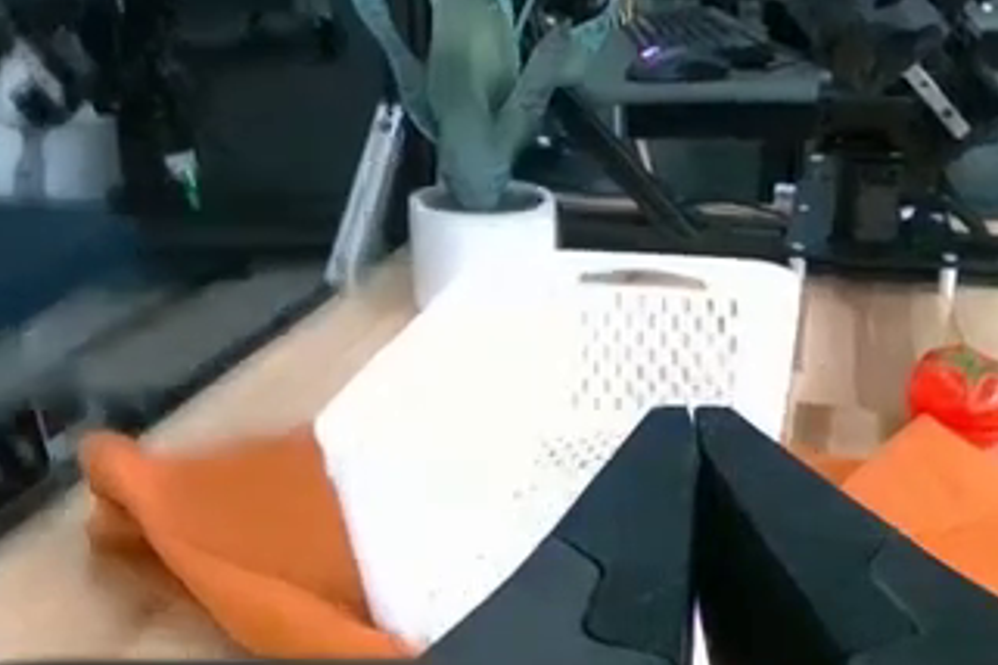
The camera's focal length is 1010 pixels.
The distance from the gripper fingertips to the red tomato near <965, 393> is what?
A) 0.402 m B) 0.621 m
A
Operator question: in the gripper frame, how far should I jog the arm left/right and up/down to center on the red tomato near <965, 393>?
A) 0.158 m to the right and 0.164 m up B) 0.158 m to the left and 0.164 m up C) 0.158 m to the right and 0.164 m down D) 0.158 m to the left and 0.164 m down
C
